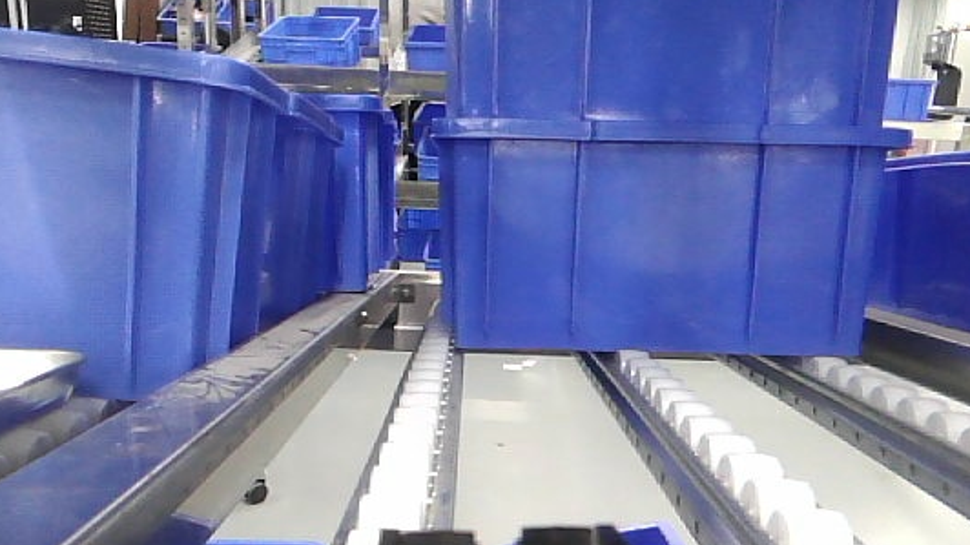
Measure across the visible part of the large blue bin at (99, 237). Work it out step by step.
True size ≈ 16.1 cm
Endpoints: (81, 386), (124, 46)
Apparent size = √((124 − 81)² + (386 − 46)²) = 343 px
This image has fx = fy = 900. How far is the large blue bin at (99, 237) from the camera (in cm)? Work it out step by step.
Depth = focal length × true size / apparent size = 900 × 16.1 / 343 = 42.2 cm
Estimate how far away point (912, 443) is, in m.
0.52
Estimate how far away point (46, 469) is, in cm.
28.6
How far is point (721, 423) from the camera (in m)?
0.49
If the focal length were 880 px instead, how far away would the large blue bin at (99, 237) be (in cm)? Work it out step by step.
Depth = focal length × true size / apparent size = 880 × 16.1 / 343 = 41.3 cm
